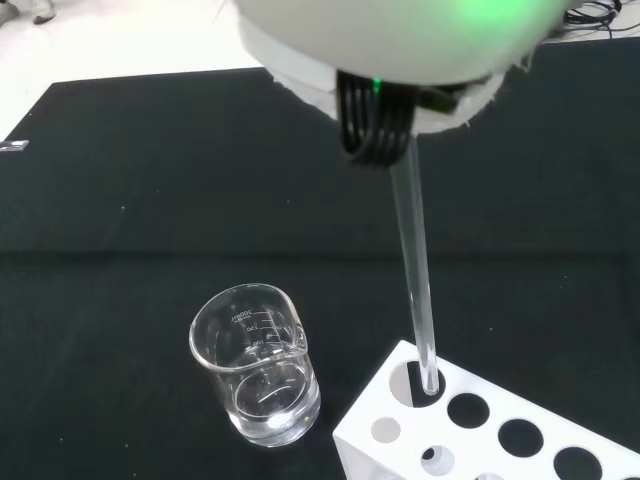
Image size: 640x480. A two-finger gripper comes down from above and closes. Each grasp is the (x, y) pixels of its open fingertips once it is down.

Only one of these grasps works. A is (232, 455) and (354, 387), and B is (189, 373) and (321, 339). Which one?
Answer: B

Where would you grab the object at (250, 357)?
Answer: [[188, 382], [316, 324]]

